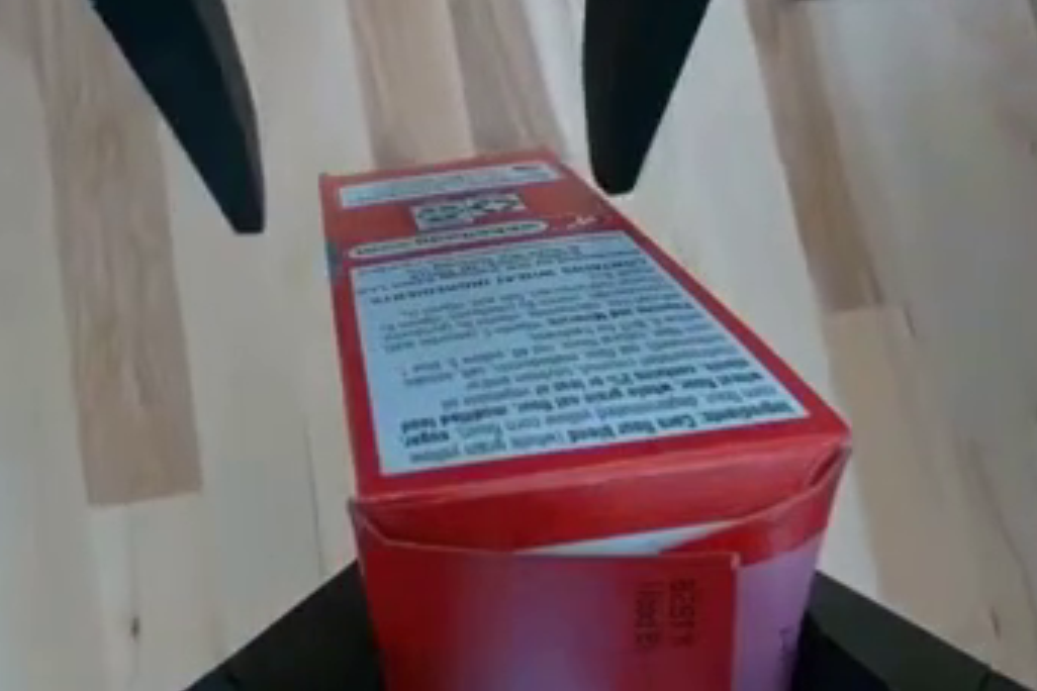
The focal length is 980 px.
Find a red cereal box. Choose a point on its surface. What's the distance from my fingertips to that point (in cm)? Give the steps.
Where the fingertips would meet: pixel (569, 591), depth ≈ 10.9 cm
Red cereal box: pixel (571, 571), depth ≈ 7.7 cm
Forward = object depth − fingertip depth = 7.7 − 10.9 = -3.2 cm
Right of the fingertips ≈ -0.3 cm
Down from the fingertips ≈ -0.7 cm
Distance = √(forward² + right² + down²) = √((-3.2)² + (-0.3)² + (-0.7)²) = 3.3 cm
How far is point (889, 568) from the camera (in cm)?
40.2
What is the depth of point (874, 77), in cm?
43.7
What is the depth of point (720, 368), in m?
0.086
